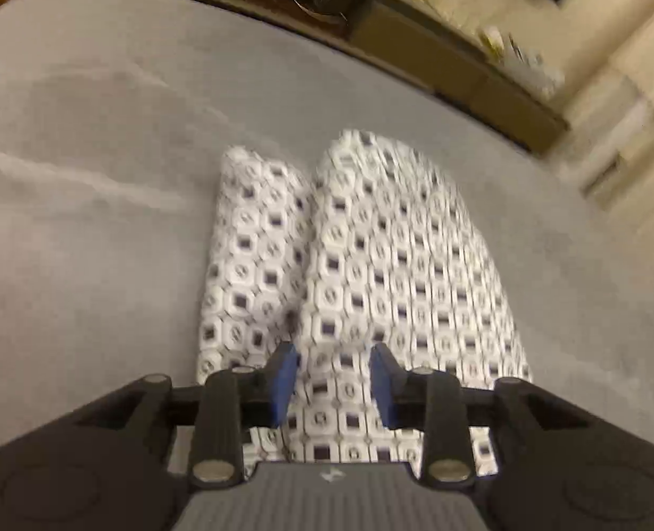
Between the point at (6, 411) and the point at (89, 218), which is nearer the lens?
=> point at (6, 411)
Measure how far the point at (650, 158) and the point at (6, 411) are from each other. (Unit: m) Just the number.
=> 2.530
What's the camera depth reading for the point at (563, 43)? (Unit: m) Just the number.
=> 1.648
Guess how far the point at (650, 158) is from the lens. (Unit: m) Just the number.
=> 1.623
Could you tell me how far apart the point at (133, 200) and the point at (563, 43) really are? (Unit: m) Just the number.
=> 2.308
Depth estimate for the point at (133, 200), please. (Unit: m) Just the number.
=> 0.228
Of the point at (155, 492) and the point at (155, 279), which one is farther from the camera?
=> point at (155, 279)
